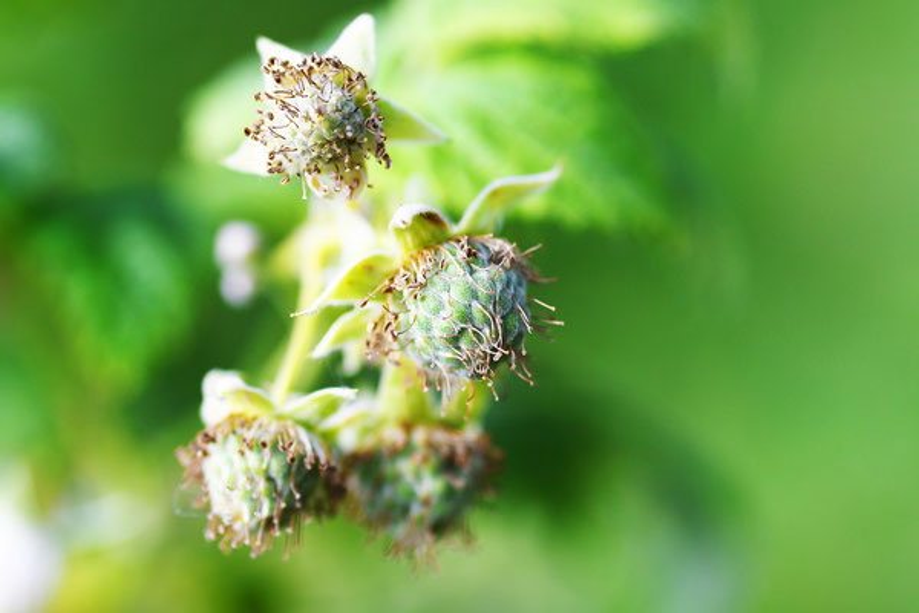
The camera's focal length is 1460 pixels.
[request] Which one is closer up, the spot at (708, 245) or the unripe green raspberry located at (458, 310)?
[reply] the unripe green raspberry located at (458, 310)
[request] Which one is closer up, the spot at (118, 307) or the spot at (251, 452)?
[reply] the spot at (251, 452)
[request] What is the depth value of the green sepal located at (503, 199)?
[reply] 10.1 centimeters
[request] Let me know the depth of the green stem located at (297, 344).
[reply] 10.5 centimeters
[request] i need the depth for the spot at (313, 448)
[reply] 10.2 centimeters
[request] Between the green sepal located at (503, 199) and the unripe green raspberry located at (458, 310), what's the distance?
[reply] 1.0 centimeters
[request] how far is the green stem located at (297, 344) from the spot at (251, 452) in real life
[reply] 0.9 centimeters
